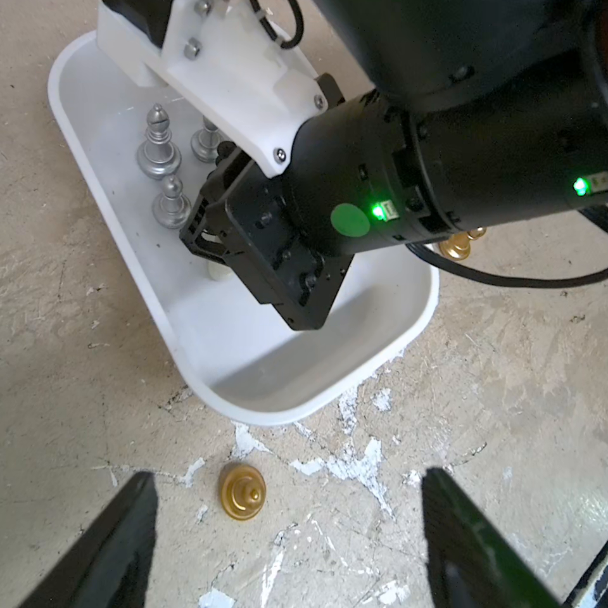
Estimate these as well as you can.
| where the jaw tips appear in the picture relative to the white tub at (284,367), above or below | below |
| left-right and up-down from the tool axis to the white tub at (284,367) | left by 0.2 in, down by 3.8 in |
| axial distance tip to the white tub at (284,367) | 5.9 in |
